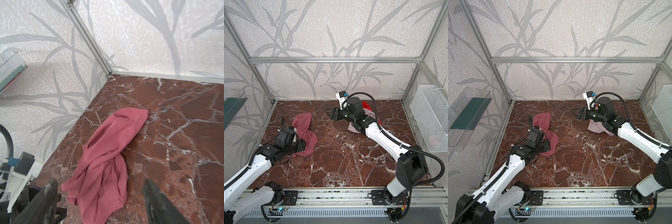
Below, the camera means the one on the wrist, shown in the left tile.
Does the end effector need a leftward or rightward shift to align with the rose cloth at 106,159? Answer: Right for the rose cloth at 106,159.
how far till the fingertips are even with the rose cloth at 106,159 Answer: 226 mm along the approach axis.
